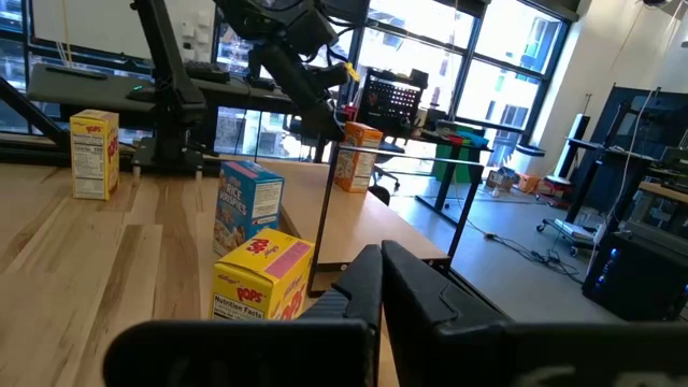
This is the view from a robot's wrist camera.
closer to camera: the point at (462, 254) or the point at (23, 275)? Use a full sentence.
Between the point at (462, 254) and the point at (23, 275), the one that comes first in depth is the point at (23, 275).
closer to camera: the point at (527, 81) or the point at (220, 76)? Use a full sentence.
Between the point at (527, 81) and the point at (220, 76), the one that comes first in depth is the point at (220, 76).
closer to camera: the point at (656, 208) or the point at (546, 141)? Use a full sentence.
Between the point at (656, 208) and the point at (546, 141), the one that comes first in depth is the point at (656, 208).
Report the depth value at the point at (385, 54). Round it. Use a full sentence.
The point at (385, 54) lies at roughly 3.7 meters from the camera.
